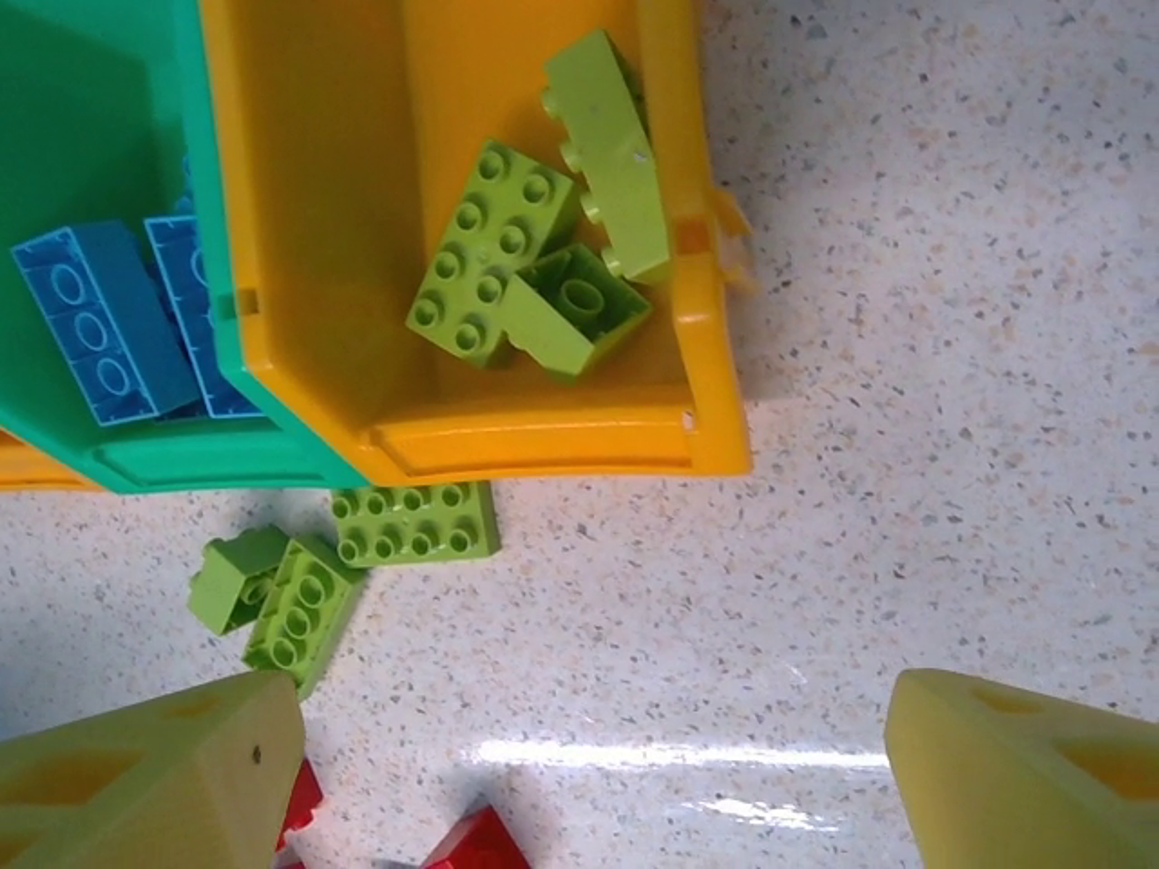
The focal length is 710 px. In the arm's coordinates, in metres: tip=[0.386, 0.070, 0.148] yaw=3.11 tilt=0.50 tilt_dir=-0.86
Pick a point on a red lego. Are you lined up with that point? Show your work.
Red lego: at (477, 842)
Spot straight below the gripper: (744, 512)
Offset right in the image ≈ -0.092 m
Offset up in the image ≈ -0.126 m
Image right, in the arm's axes = (cos(yaw), sin(yaw)) = (cos(3.11), sin(3.11)) = (-1.000, 0.032)
Image up, in the arm's axes = (-sin(yaw), cos(yaw)) = (-0.032, -1.000)
Move = offset right · image right + offset up · image up = -0.092 · (-1.000, 0.032) + (-0.126) · (-0.032, -1.000) = (0.096, 0.123) m
Goal = tip + move = (0.386, 0.070) + (0.096, 0.123) = (0.482, 0.193) m
Distance to move = √(0.096² + 0.123²) = 0.156 m
Lined up (within 0.02 m)? 0.156 ≥ 0.02, so no
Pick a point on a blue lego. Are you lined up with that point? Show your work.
Blue lego: at (86, 276)
Spot straight below the gripper: (744, 512)
Offset right in the image ≈ -0.203 m
Offset up in the image ≈ 0.077 m
Image right, in the arm's axes = (cos(yaw), sin(yaw)) = (cos(3.11), sin(3.11)) = (-1.000, 0.032)
Image up, in the arm's axes = (-sin(yaw), cos(yaw)) = (-0.032, -1.000)
Move = offset right · image right + offset up · image up = -0.203 · (-1.000, 0.032) + 0.077 · (-0.032, -1.000) = (0.201, -0.083) m
Goal = tip + move = (0.386, 0.070) + (0.201, -0.083) = (0.587, -0.013) m
Distance to move = √(0.201² + (-0.083)²) = 0.217 m
Lined up (within 0.02 m)? 0.217 ≥ 0.02, so no
